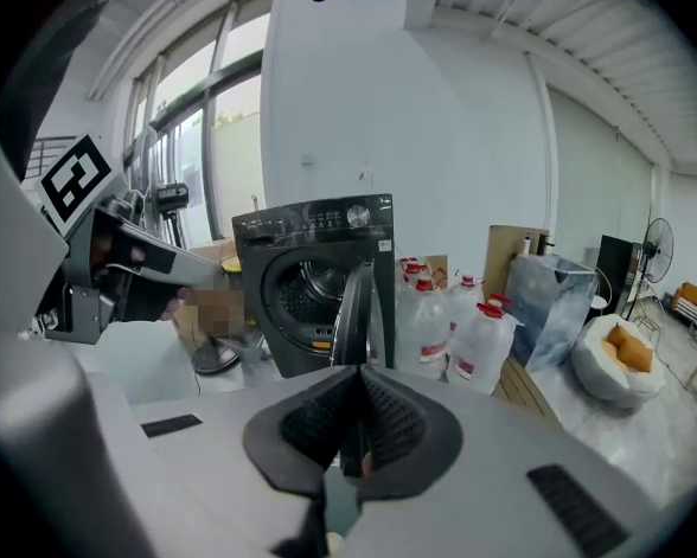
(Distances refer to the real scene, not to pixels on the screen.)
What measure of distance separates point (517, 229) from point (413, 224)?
0.897 metres

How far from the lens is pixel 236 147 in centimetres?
148.5

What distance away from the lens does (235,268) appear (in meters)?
1.180

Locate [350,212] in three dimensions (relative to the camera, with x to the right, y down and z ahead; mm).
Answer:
(4, -203, 523)

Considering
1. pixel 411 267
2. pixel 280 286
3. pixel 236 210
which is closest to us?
pixel 280 286

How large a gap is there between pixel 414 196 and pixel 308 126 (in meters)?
0.965

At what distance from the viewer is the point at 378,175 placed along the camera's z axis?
1154 mm

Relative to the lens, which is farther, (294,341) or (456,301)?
(456,301)

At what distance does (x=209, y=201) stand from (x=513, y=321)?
284.3 cm

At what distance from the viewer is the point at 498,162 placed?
0.943 m

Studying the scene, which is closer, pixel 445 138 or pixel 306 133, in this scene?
pixel 445 138

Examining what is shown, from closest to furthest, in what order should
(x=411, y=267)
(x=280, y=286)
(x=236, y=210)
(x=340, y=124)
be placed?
1. (x=280, y=286)
2. (x=411, y=267)
3. (x=340, y=124)
4. (x=236, y=210)

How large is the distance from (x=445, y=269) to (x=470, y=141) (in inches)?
39.59

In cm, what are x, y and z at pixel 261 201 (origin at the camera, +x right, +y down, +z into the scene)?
(-90.6, -78.7, 166.2)

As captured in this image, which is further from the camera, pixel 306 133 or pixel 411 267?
pixel 306 133

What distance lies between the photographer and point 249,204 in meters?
1.692

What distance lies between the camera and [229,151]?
1.507 metres

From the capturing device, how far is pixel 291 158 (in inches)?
47.17

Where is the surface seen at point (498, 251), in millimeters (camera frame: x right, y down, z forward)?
(1208, -214, 1161)

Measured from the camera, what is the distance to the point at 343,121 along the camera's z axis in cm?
104.1

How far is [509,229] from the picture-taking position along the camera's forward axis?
3.560ft

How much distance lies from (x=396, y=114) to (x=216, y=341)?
2.118 m

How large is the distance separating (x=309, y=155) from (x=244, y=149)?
958mm
